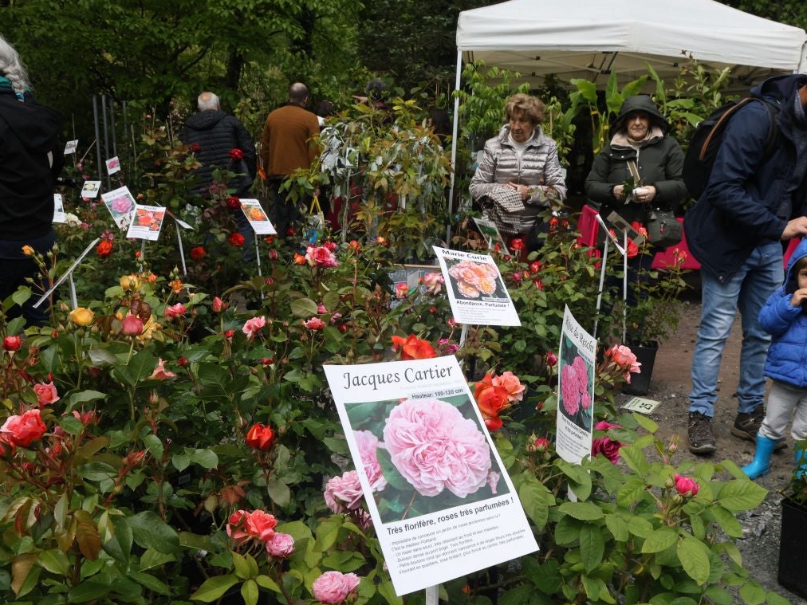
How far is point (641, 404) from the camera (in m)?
3.898
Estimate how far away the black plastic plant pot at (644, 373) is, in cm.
455.5
